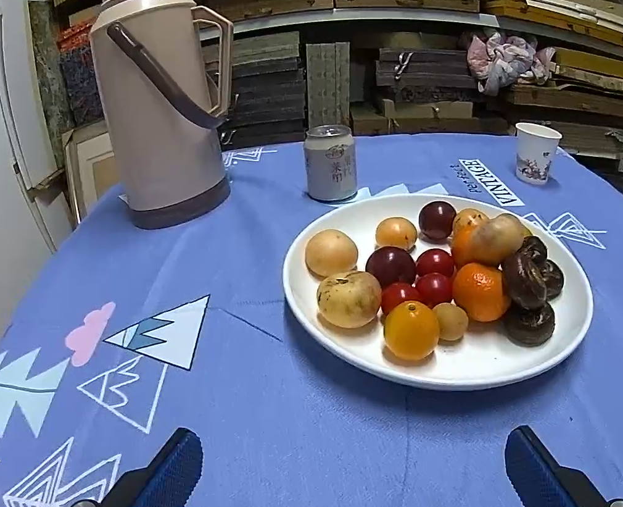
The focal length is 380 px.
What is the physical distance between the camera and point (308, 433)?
217mm

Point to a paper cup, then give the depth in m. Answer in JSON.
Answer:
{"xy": [536, 154], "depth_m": 0.478}

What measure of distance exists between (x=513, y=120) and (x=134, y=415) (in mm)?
1547

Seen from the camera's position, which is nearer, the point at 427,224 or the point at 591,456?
the point at 591,456

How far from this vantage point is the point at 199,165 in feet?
1.62

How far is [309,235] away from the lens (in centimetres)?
35.2

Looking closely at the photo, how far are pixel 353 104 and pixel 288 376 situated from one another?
1614 millimetres

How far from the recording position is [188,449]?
0.328 feet

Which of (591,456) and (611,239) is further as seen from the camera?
(611,239)

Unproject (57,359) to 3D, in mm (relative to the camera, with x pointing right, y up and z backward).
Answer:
(-255, -89, -304)

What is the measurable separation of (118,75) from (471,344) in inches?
19.19

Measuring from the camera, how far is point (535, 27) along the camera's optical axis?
1.12 metres

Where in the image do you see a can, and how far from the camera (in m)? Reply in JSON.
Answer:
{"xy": [332, 163], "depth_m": 0.460}

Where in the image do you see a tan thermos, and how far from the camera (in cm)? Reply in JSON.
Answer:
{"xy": [162, 95], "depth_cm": 41.6}

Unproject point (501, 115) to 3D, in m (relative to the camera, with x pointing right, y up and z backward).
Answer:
(0.745, 0.601, -1.349)

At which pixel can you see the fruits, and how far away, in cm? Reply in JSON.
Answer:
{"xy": [433, 280], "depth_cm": 27.5}

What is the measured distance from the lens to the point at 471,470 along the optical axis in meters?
0.18

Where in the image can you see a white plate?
(483,370)

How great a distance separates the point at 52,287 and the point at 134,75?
0.28 meters

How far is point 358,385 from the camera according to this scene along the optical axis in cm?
24.4

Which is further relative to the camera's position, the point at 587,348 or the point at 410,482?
the point at 587,348

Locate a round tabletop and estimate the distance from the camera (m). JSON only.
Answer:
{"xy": [353, 490], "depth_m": 0.181}

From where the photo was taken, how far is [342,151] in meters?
0.46
